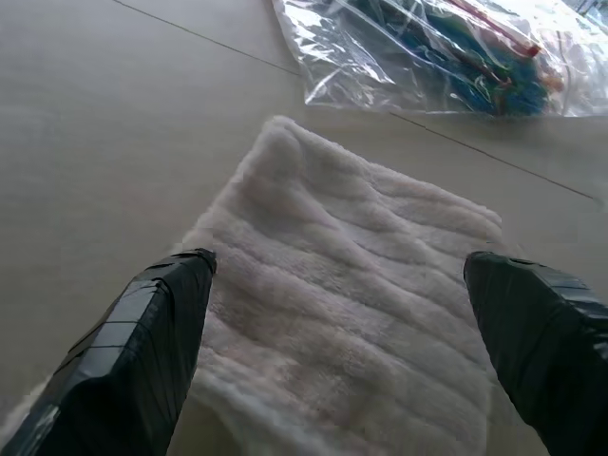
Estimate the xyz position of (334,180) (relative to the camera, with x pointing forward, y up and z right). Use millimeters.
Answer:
(169, 21, 16)

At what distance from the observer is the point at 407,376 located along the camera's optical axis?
0.387ft

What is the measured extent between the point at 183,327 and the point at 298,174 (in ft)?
0.327

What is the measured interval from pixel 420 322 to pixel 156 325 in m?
0.099

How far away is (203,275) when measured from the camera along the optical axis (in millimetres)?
95

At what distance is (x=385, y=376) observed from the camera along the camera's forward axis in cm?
11.4

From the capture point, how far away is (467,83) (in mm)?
303

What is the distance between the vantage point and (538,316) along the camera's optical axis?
0.072 metres

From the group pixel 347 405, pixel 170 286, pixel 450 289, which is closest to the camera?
pixel 170 286

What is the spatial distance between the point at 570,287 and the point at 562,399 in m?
0.020

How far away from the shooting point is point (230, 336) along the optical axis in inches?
4.66

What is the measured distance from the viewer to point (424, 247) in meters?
0.164

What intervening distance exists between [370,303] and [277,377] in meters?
0.043

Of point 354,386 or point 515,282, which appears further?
point 354,386

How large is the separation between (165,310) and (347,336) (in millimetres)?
66

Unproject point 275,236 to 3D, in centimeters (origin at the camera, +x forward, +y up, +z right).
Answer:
(14.4, -0.3, -0.9)

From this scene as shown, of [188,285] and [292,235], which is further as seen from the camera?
[292,235]

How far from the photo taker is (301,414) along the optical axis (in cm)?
10.3

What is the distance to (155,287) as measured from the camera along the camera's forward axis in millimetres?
71

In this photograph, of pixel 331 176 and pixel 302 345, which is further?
pixel 331 176

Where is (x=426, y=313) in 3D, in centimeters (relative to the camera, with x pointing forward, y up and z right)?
(13.8, -3.2, 4.7)

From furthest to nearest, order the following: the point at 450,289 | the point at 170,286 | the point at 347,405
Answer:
the point at 450,289
the point at 347,405
the point at 170,286
